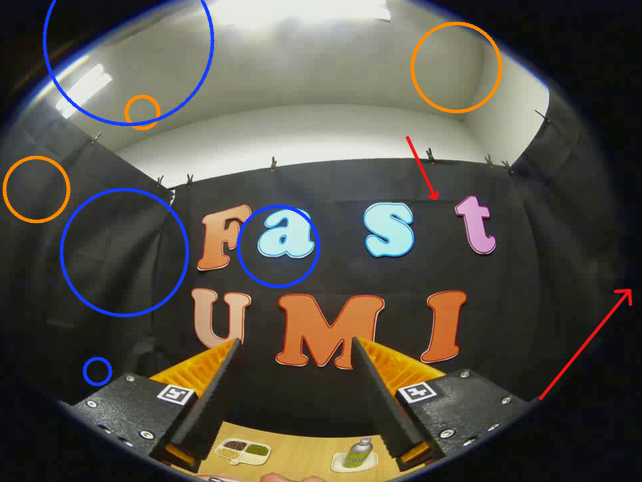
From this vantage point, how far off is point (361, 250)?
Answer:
Approximately 754 mm.
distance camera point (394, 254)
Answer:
Approximately 726 mm.
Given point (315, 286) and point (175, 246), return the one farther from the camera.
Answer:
Point (175, 246).
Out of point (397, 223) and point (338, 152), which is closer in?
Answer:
Point (397, 223).
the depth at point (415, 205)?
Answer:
Approximately 786 mm.
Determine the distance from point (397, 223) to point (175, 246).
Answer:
Approximately 1012 mm.
